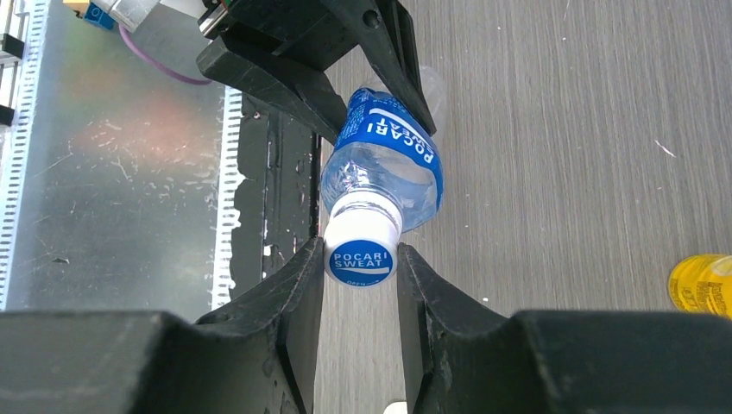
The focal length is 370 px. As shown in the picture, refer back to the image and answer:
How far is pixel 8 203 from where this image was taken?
0.563 m

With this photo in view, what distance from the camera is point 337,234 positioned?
0.456 ft

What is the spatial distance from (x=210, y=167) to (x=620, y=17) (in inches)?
20.55

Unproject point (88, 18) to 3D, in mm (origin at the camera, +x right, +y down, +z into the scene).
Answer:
(-423, -287, 559)

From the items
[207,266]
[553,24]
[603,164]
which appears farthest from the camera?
[207,266]

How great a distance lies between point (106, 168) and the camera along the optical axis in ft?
1.749

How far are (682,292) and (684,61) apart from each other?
0.242m

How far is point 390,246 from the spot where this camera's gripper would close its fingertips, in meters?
0.017

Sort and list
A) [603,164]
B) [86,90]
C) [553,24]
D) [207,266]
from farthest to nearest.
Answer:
1. [86,90]
2. [207,266]
3. [553,24]
4. [603,164]

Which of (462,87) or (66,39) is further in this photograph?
(66,39)

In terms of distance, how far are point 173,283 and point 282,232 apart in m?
0.163

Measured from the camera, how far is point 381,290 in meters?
0.424

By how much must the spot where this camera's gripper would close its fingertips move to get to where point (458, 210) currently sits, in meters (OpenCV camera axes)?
(0.105, -0.014, 0.269)

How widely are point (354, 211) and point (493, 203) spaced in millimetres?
303

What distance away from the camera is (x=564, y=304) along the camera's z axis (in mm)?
381

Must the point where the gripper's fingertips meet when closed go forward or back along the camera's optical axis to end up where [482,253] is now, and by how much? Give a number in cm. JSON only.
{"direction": "forward", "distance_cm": 25.7}

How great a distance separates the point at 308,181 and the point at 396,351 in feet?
0.735

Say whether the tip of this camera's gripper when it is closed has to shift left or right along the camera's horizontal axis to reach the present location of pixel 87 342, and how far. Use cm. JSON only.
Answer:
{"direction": "left", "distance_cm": 2.2}

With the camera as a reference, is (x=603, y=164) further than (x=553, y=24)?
No

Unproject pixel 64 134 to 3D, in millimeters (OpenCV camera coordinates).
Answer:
(-461, -112, 560)

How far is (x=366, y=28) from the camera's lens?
7.31 inches

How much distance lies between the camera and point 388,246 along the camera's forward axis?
0.136m

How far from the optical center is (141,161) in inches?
20.50

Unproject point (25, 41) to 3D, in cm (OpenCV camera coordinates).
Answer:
(-56.1, -27.2, 60.7)

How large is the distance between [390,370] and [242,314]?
14.63 inches

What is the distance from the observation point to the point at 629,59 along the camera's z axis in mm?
402

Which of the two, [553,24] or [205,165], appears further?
[205,165]
